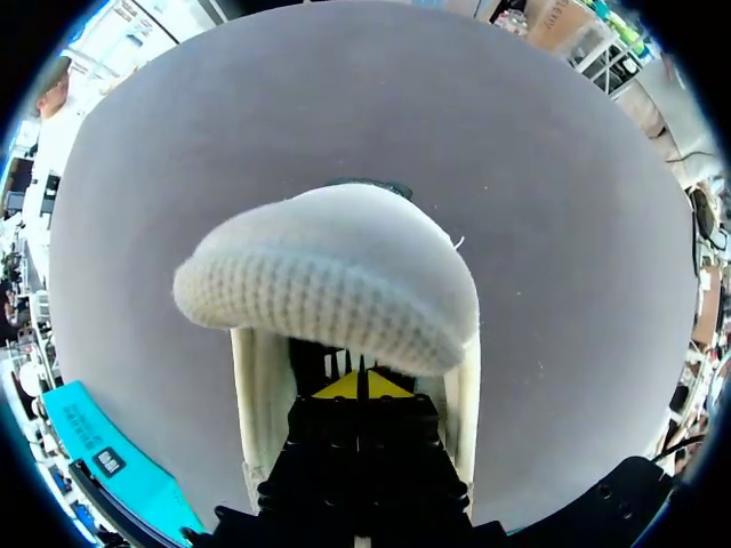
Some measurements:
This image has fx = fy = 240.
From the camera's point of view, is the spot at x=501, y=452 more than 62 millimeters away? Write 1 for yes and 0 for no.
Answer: 1
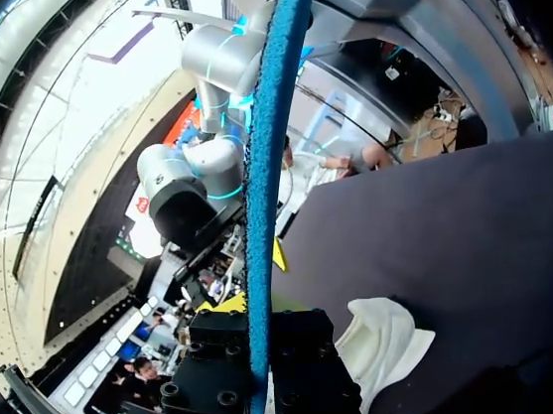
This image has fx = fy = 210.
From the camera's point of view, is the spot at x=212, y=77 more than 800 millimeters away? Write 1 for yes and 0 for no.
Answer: 0
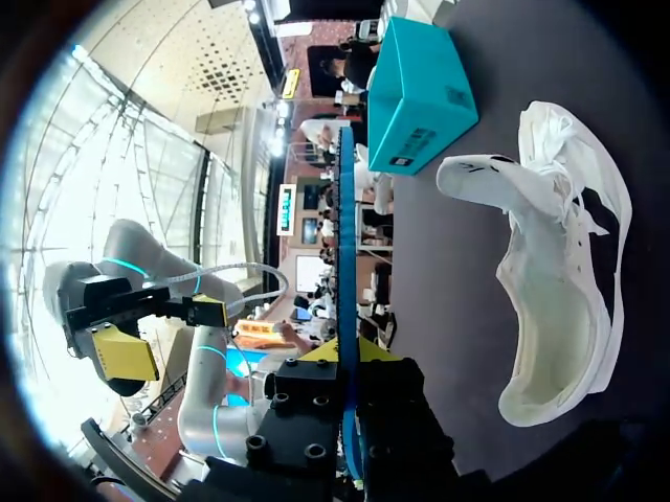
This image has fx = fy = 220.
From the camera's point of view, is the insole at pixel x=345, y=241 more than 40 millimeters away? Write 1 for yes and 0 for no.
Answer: 1
